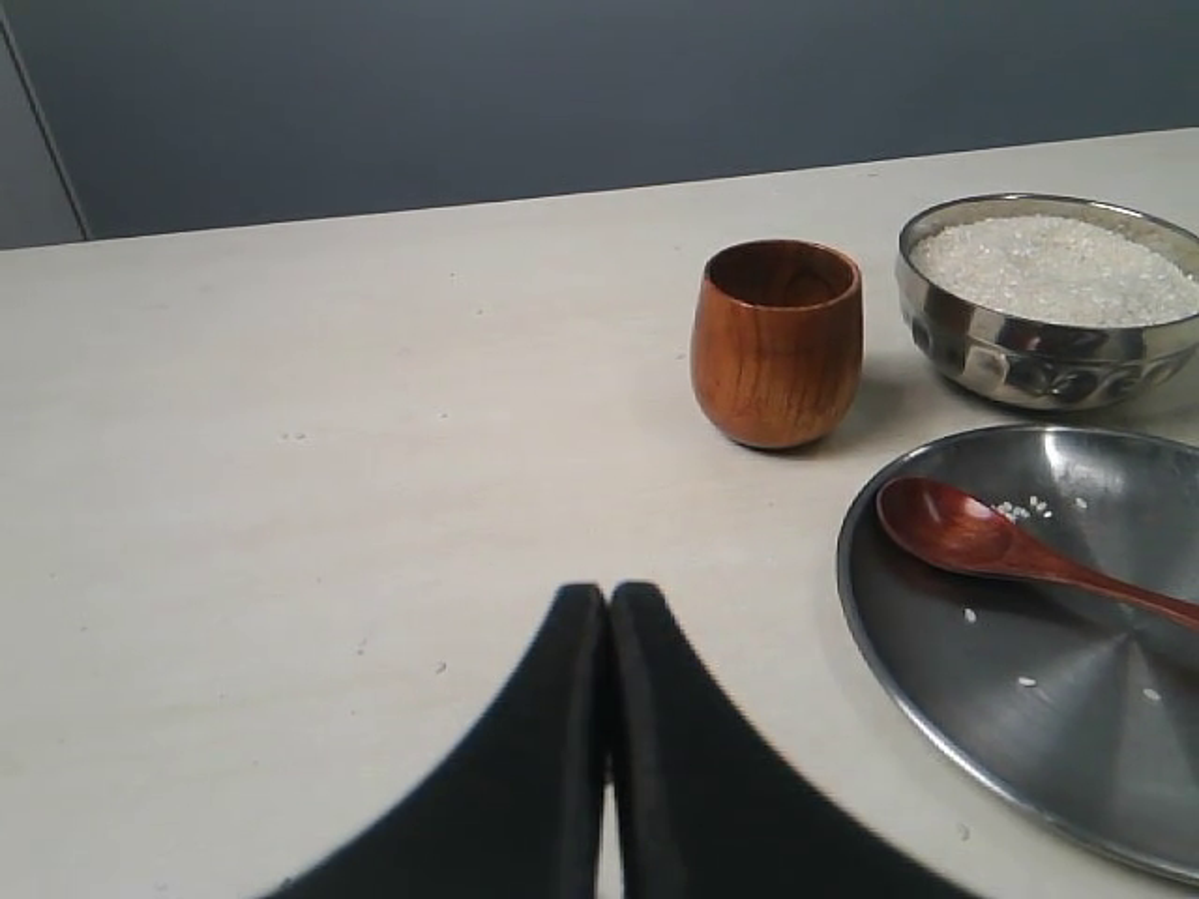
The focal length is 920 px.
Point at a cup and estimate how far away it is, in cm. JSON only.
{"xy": [776, 336], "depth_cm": 36.9}
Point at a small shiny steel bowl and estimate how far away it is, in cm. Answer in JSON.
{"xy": [1025, 364], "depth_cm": 38.5}
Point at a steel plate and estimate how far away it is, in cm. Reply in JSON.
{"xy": [1055, 692], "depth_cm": 30.4}
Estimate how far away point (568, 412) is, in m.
0.448
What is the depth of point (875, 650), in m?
0.304
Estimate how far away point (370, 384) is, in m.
0.476
